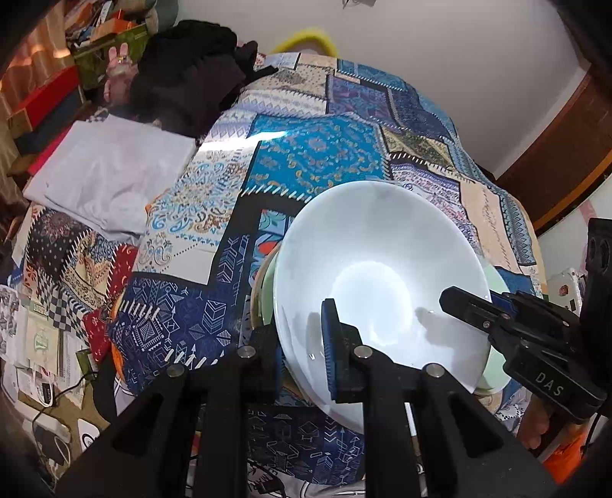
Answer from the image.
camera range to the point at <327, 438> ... 148 millimetres
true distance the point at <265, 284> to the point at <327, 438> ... 142 millimetres
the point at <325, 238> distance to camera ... 135 millimetres
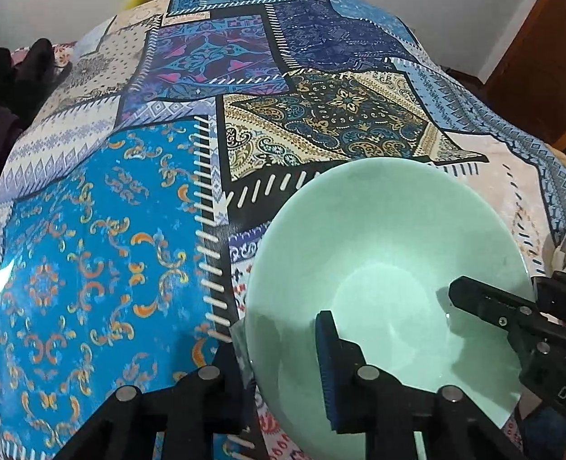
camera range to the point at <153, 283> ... 145 millimetres
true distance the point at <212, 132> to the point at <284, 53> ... 202 millimetres
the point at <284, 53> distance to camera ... 313 millimetres
